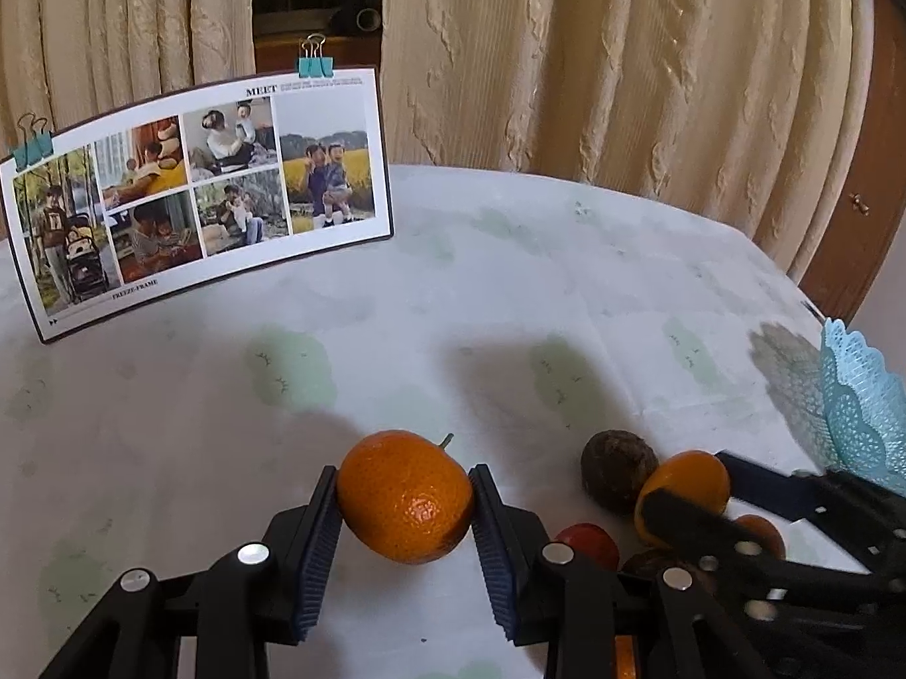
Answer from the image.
Input: Given that the photo collage card won't move, must the smooth orange fruit at (x=403, y=495) go left or right to reach it?
Output: left
Input: Is the smooth orange fruit at (x=403, y=495) at a smaller or larger distance from the camera than the photo collage card? Say closer or farther.
Output: closer
Input: Is the smooth orange fruit at (x=403, y=495) narrow enough for fingers limited to a 2 centimetres opening? (Y/N)
Output: N
Input: To put the photo collage card at the smooth orange fruit at (x=403, y=495), which way in the frame must it move? Answer with up or down.
Output: down
